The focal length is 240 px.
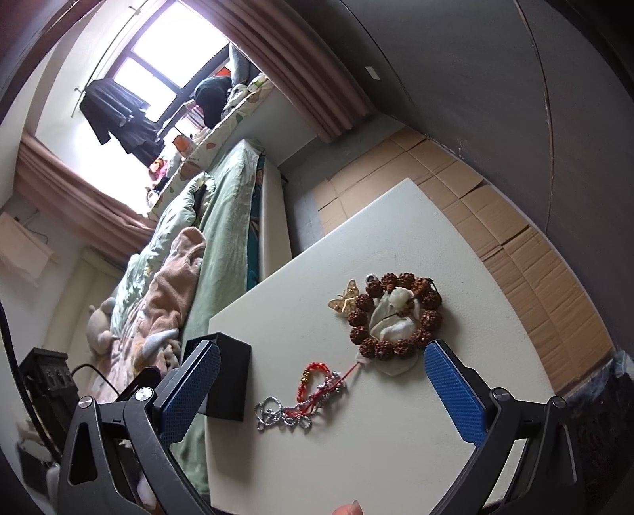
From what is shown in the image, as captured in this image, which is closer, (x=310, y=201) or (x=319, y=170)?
(x=310, y=201)

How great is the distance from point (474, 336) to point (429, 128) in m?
1.054

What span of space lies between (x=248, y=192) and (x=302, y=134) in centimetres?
86.1

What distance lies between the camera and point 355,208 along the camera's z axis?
1.050 m

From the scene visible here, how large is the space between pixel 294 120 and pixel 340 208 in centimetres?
84.2

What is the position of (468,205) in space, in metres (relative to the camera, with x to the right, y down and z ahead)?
(0.494, -0.228, 0.690)

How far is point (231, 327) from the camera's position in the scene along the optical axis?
15.36 inches

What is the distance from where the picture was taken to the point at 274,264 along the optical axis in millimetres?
817

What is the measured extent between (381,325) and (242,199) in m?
0.834

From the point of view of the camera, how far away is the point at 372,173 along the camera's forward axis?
3.608 feet

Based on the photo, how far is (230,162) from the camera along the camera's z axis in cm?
114.3

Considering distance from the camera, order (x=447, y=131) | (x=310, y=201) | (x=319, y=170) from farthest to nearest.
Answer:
(x=319, y=170) > (x=310, y=201) > (x=447, y=131)

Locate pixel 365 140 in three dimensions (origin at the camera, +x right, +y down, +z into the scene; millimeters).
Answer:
(268, -791, 1294)

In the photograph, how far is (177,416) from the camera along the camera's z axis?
6.6cm

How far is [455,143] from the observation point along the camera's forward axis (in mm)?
738

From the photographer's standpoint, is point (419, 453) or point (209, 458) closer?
point (419, 453)

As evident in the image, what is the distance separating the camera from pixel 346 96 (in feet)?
4.094
